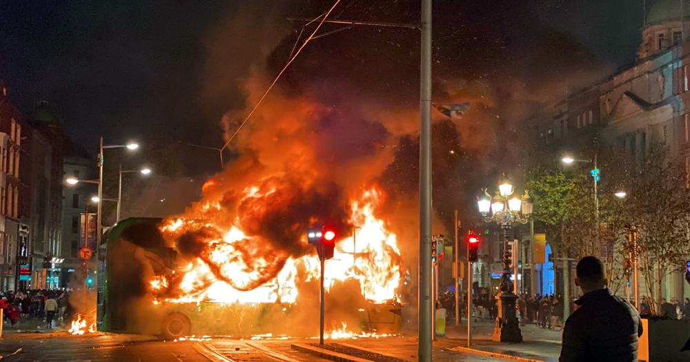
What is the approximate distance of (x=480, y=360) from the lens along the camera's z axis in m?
18.5

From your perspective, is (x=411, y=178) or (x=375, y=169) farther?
(x=411, y=178)

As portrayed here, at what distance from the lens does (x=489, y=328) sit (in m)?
34.3

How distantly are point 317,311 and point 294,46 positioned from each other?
862cm

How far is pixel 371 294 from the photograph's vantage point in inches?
1022

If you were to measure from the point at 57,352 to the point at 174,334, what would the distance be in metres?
3.76

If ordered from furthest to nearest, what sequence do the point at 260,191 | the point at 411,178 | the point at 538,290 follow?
the point at 538,290, the point at 411,178, the point at 260,191

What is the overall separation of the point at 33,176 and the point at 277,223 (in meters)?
46.1

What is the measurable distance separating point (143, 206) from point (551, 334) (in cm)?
2250

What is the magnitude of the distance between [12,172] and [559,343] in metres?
45.1

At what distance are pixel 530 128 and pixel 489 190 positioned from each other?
18.8m

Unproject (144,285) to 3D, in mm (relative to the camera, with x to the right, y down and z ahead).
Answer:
(-5703, 2964, 22281)

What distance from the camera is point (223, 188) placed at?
25.9 metres

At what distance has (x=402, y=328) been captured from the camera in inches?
1167

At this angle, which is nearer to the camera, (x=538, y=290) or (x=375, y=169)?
(x=375, y=169)

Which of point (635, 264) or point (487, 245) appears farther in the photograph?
point (487, 245)

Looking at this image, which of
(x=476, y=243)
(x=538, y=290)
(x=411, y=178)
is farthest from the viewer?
(x=538, y=290)

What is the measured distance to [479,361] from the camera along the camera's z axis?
18.1 m

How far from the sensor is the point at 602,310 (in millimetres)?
4469

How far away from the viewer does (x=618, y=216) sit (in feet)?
93.7

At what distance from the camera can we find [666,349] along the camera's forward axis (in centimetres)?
1568

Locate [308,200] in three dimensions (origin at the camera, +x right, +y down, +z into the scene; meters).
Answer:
(-1.22, 0.66, 25.89)

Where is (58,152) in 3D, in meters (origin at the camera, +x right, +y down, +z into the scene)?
(-28.62, -2.89, 78.19)
